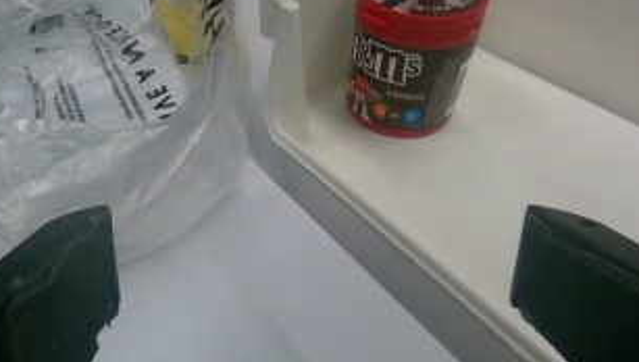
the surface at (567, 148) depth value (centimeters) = 27.2
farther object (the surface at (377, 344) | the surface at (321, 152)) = surface at (321, 152)
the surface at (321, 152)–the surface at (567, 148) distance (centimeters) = 14.0
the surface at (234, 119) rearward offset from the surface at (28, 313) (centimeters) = 14.6
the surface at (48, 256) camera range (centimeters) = 6.7
